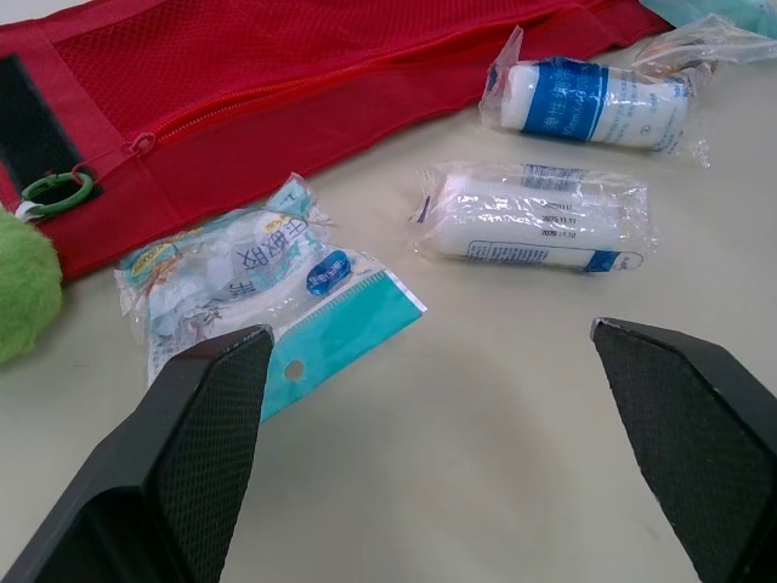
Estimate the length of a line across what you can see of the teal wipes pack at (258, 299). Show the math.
Actual size ≈ 6.5 cm
Edges: (148, 368), (340, 249)
Apparent size = √((340 - 148)² + (368 - 249)²) = 226 px
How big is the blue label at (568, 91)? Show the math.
Actual size ≈ 3.3 cm
Edges: (560, 135), (574, 61)
Apparent size = √((574 - 560)² + (135 - 61)²) = 75 px
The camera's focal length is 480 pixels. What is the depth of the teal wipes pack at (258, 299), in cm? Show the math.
Distance = focal length · actual size / apparent size = 480 · 6.5 / 226 = 13.8 cm
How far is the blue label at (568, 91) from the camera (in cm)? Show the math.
Distance = focal length · actual size / apparent size = 480 · 3.3 / 75 = 21.1 cm
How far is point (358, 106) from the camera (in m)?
0.21
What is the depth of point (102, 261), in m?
0.16
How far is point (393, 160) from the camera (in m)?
0.20
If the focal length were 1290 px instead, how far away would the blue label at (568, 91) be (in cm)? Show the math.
Distance = focal length · actual size / apparent size = 1290 · 3.3 / 75 = 56.8 cm
